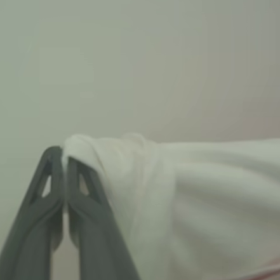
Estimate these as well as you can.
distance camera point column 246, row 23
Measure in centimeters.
~22.0 cm
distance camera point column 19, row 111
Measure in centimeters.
~20.3 cm
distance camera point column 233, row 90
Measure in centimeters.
~23.0 cm
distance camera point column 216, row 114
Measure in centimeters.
~23.1 cm
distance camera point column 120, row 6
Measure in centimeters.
~20.1 cm
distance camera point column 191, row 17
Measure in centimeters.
~21.2 cm
